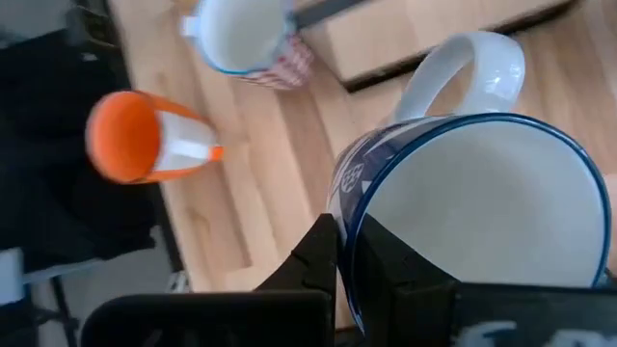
Can you see whether the blue-patterned white mug located at (463, 212) or the spot at (401, 242) is farther from the camera?
Answer: blue-patterned white mug located at (463, 212)
How far is the spot at (316, 282) away from the spot at (235, 137)? Use cm. Digits only.
Answer: 33.4
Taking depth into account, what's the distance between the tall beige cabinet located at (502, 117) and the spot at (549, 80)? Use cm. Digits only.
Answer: No tall beige cabinet in view.
